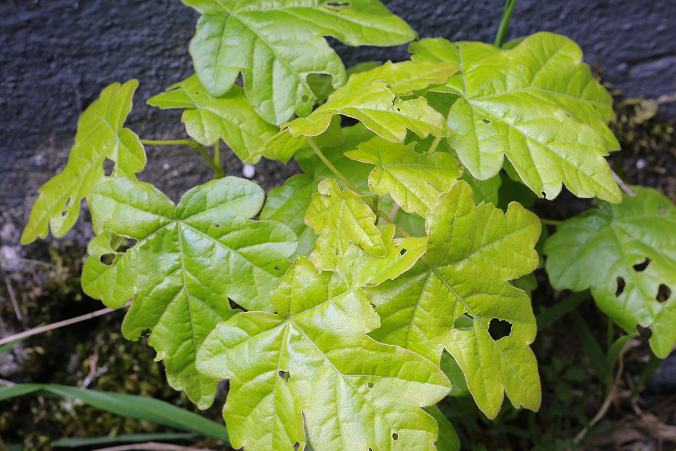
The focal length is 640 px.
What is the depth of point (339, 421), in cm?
18.4
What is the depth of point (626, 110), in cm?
33.4
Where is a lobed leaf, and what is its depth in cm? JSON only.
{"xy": [323, 384], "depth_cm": 18.7}
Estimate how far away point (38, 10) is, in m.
0.29
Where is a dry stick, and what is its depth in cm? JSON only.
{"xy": [152, 447], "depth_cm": 30.2}
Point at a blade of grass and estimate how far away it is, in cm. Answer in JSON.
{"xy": [120, 438], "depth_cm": 29.5}
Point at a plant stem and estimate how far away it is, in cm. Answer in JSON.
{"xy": [191, 145], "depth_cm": 23.6}
